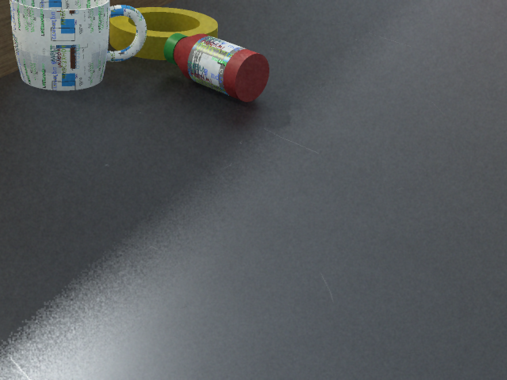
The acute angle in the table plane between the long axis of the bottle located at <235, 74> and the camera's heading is 49 deg.
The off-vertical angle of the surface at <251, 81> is 0 deg.
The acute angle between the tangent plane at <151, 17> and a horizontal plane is 90 deg.
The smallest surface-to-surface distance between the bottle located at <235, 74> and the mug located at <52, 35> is 20 millimetres.
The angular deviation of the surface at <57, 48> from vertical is 4 deg.
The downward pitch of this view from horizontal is 27 deg.
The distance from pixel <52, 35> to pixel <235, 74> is 161 millimetres.
